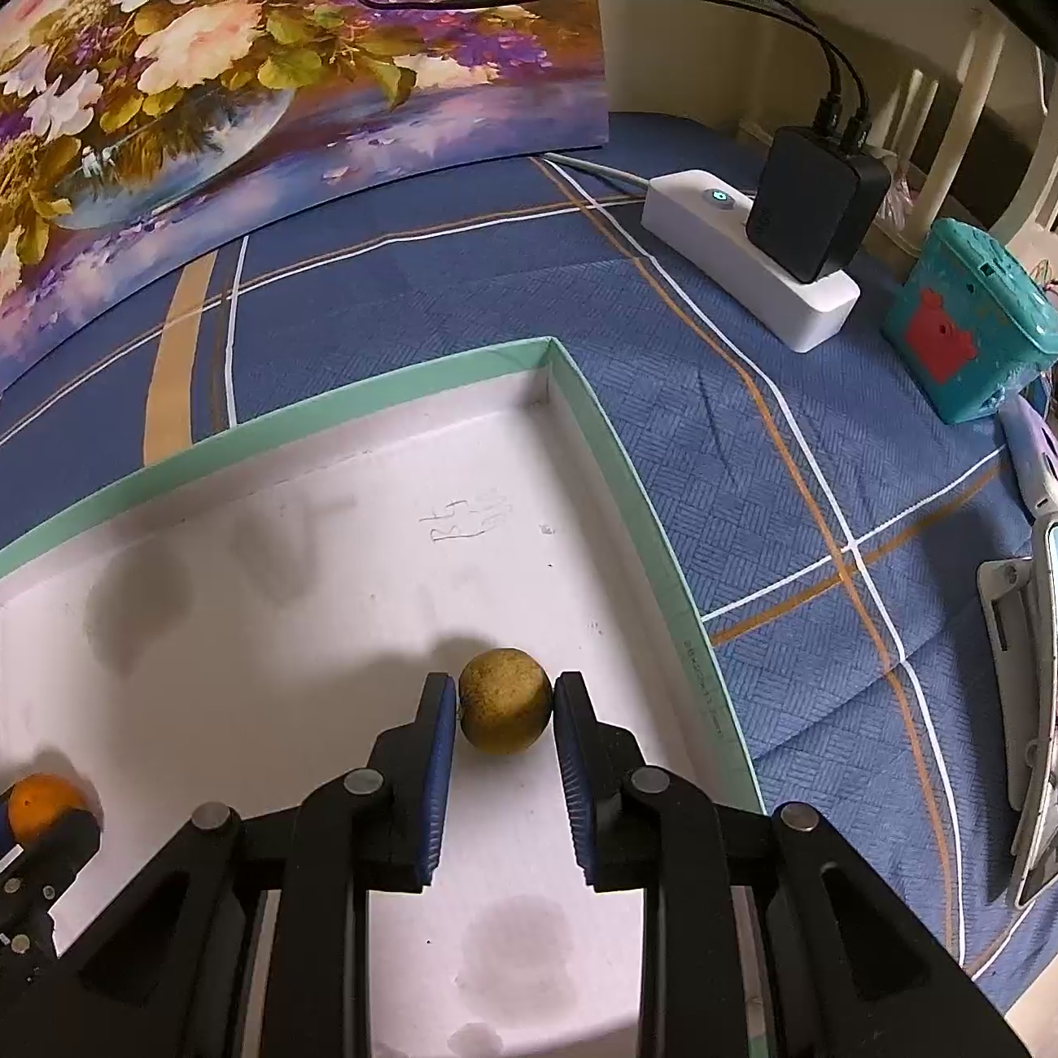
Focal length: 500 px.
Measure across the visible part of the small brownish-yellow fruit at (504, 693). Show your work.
Real size ≈ 2.7 cm
Opposite edges: (503, 647), (507, 754)
Apparent size = √((507 - 503)² + (754 - 647)²) = 107 px
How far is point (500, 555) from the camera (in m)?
0.152
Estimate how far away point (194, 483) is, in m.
0.152
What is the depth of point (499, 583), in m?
0.149
